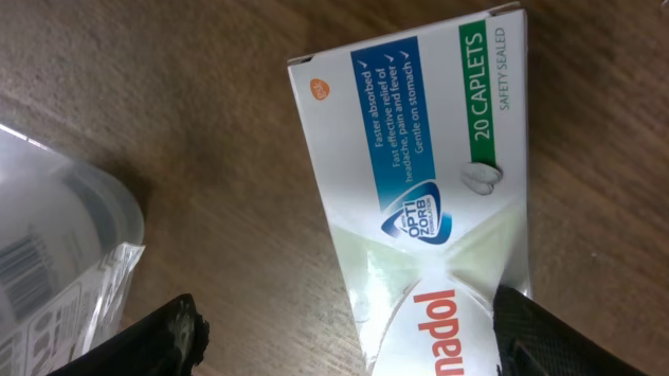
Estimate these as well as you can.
Q: Find the depth of the spot at pixel (x=28, y=173). Use mm. Tell me briefly.
A: Roughly 109 mm from the viewpoint.
Q: Camera distance of the spot at pixel (x=220, y=303)? Use mm. Tell me briefly.
A: Its depth is about 137 mm.
Q: I need the actual distance from the spot at pixel (x=66, y=317) to the spot at pixel (x=220, y=303), not the on-screen one. Use mm. Tell me briefly.
A: About 53 mm.
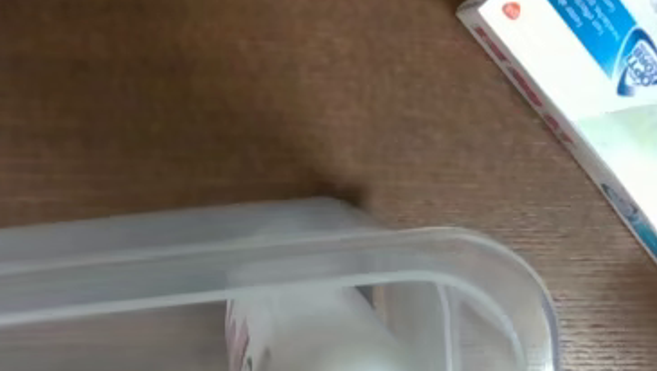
Q: Find the depth of the spot at pixel (x=535, y=202). Use mm. Tell me briefly.
A: Roughly 192 mm from the viewpoint.
Q: Camera distance of the spot at pixel (x=45, y=107)? Use mm. Tell me briefly.
A: Its depth is about 171 mm.
Q: I need the actual distance from the spot at pixel (x=159, y=215) to the spot at pixel (x=45, y=107), not the on-screen one. Use mm. Tell me briefly.
A: About 44 mm.
